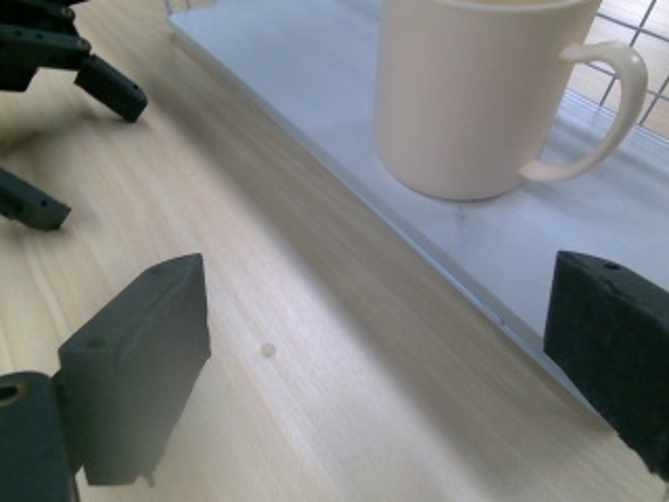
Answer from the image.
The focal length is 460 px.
Question: Pick the nearer of point [279, 118] and the mug at pixel [481, 95].
Answer: the mug at pixel [481, 95]

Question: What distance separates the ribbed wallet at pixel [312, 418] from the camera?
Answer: No ribbed wallet in view, so I can't say.

